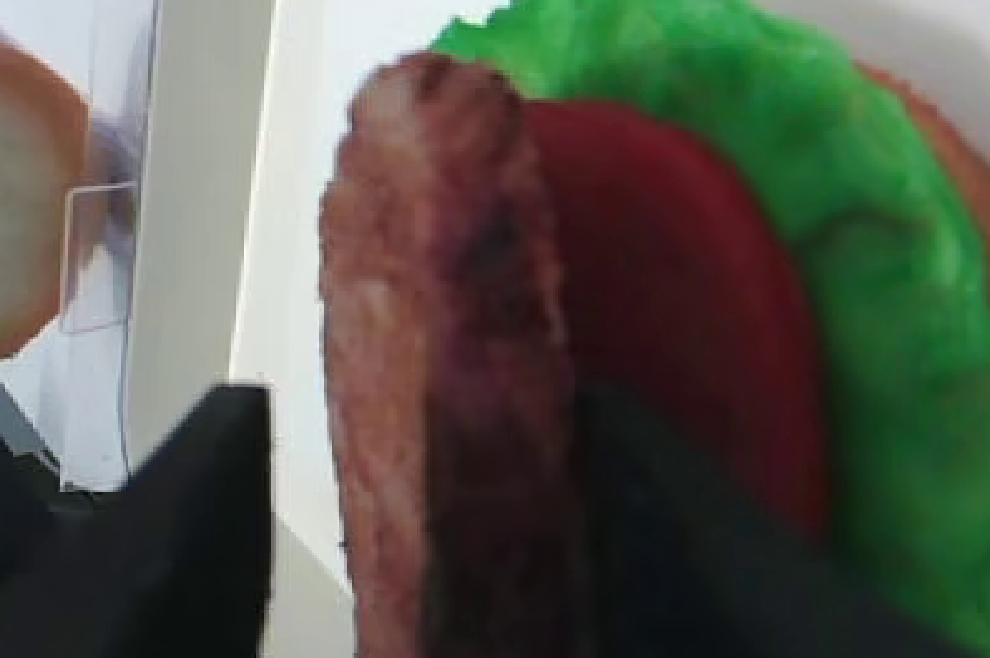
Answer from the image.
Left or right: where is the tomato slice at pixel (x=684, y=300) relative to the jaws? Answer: Right.
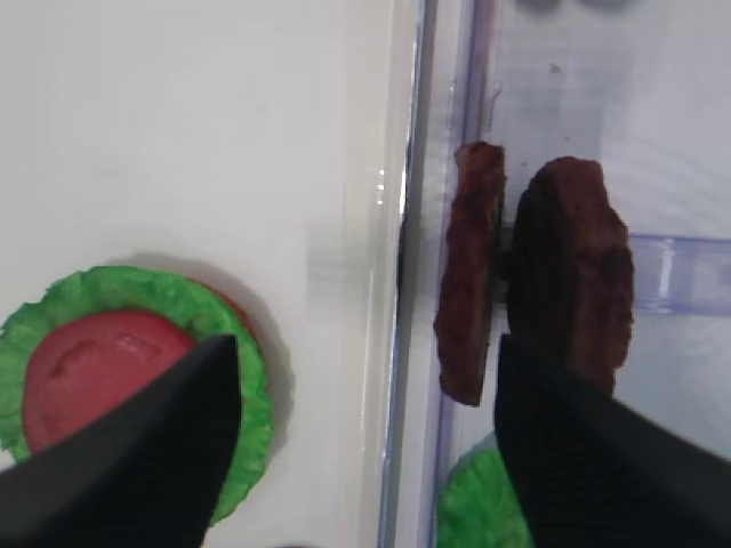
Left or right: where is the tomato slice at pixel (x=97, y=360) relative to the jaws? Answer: Left.
